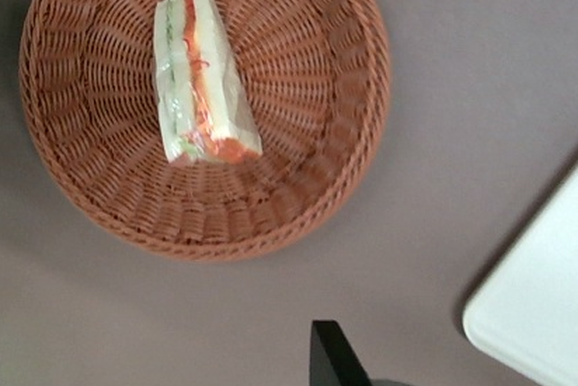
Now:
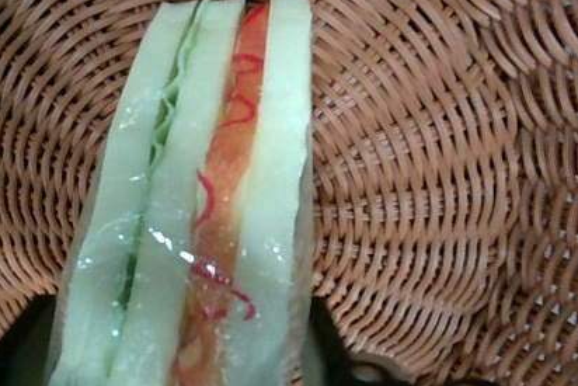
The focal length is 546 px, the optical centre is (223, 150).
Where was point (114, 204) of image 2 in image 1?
[161, 59]
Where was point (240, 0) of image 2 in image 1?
out of view
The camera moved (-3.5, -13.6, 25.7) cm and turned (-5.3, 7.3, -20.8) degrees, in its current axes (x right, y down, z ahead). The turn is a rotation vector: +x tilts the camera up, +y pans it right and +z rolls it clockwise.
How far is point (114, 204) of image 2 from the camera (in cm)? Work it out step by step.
Same point in image 1: (161, 59)
Lens distortion: small
With the camera's turn undone = (161, 59) rotated by (5.3, -7.3, 20.8) degrees = (136, -25)
Disparity in y = -25 - 204 = -229 px
Pixels from centre = -25 - 150 = -175 px
Depth = (focal length * move down - pixels from centre * move ahead) / disparity = (546 * (-13.6) - (-175) * 25.7) / (-229) = (-7425.6 - (-4497.5)) / (-229) = -2928.1 / (-229) = 12.8 cm
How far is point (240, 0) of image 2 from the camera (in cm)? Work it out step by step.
Same point in image 1: out of view, so can't triangulate
Depth: about 15.8 cm
